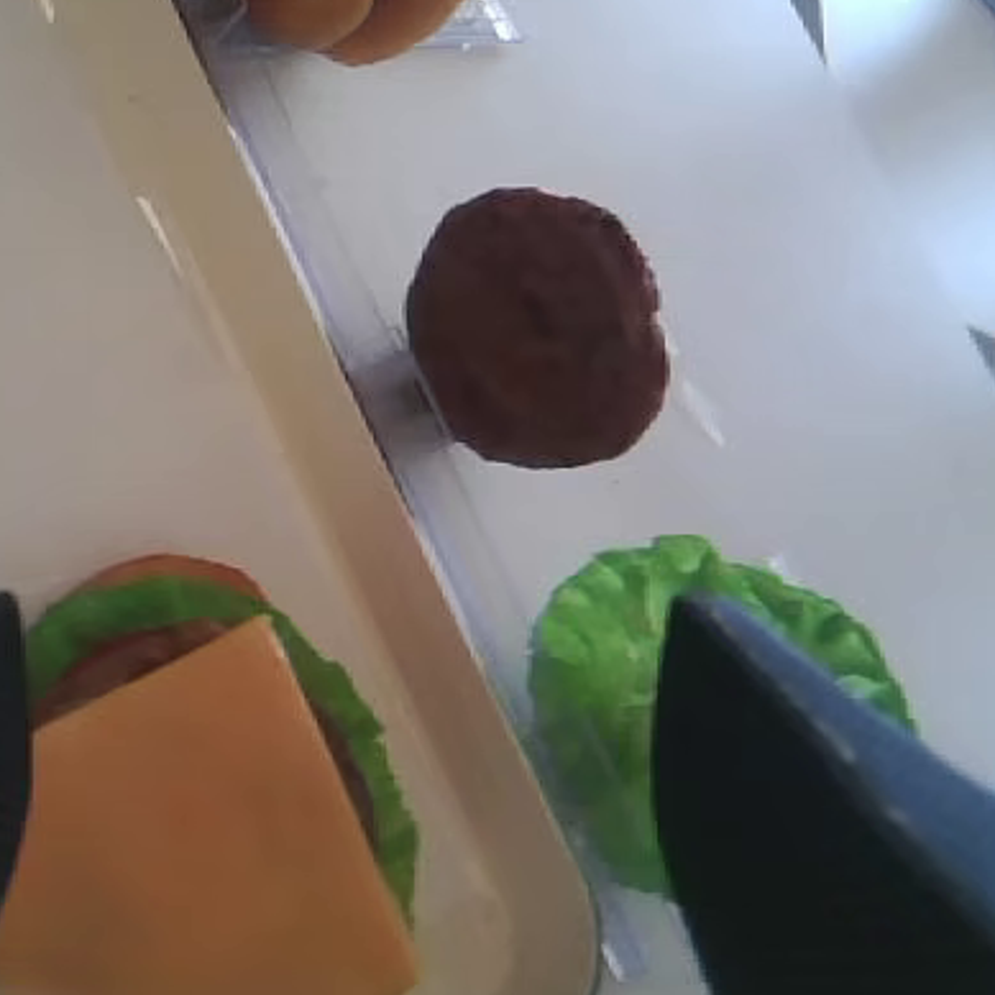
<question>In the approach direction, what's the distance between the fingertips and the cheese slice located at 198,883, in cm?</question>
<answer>9.5 cm</answer>
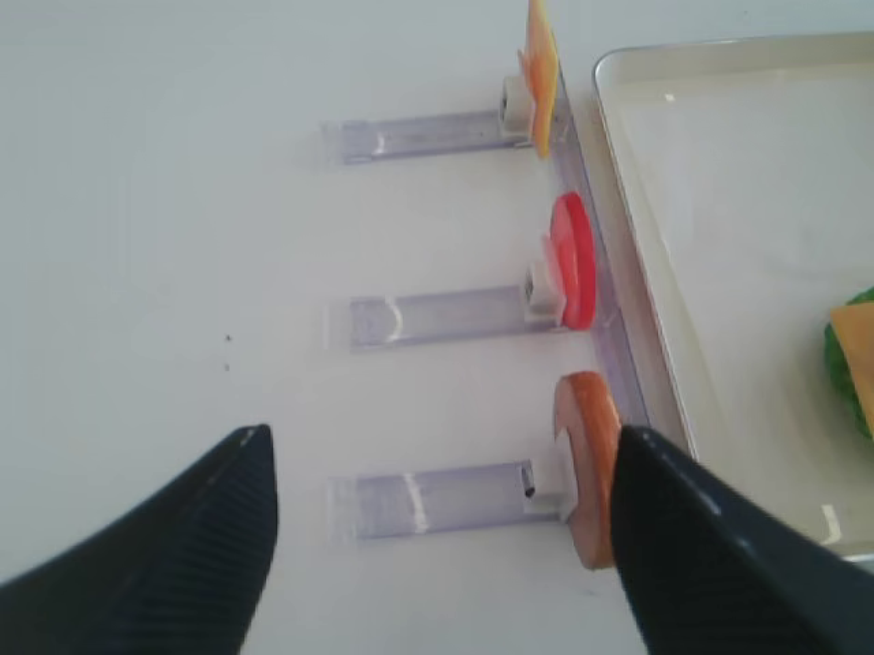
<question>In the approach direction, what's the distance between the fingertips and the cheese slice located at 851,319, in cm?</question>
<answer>23.1 cm</answer>
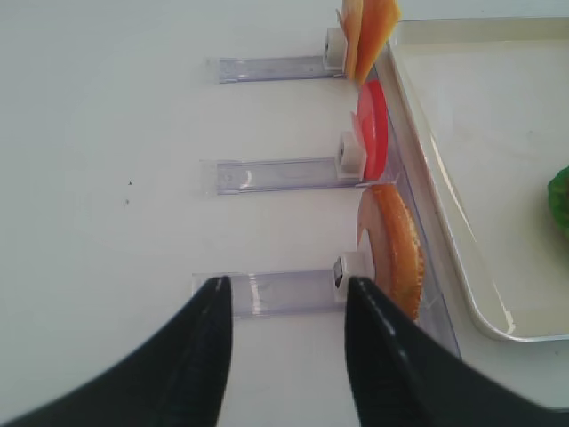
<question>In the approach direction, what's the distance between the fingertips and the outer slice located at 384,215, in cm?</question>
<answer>13.5 cm</answer>
